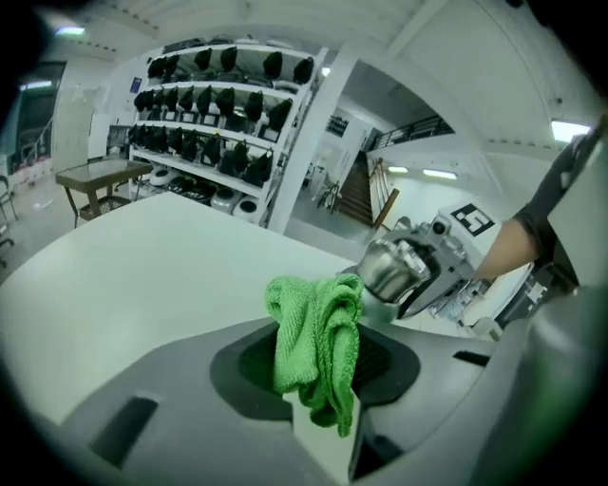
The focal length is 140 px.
Seen from the camera, the steel cap located at (392,269) lies at a depth of eleven centimetres.
The spot at (192,285) appears at a camera distance of fifteen centimetres.
From the camera's viewpoint, the farther of the spot at (267,274) and the spot at (409,214) is the spot at (409,214).
Looking at the spot at (220,303) and the spot at (433,177), what sits nearer the lens is the spot at (220,303).
From the viewpoint of this photo, the spot at (397,131) is four hundred thirty-seven centimetres away.
The spot at (370,201) is at a depth of four hundred fifty-eight centimetres.
